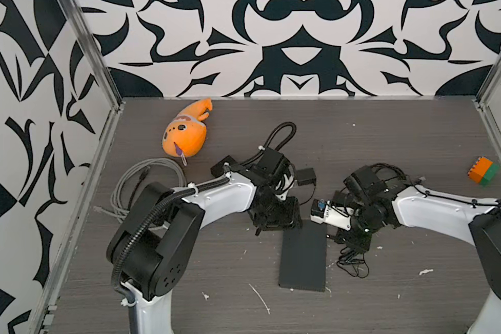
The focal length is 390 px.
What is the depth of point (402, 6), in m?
1.053
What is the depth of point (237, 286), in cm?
87.0
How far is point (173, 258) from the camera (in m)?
0.506
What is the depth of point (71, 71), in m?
1.051
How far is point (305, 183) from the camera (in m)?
1.045
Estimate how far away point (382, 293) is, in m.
0.859
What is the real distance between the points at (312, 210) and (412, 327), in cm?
31.9
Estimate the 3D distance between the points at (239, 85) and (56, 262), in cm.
70.1
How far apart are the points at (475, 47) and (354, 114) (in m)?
0.405
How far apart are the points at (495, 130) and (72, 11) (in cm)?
128.1
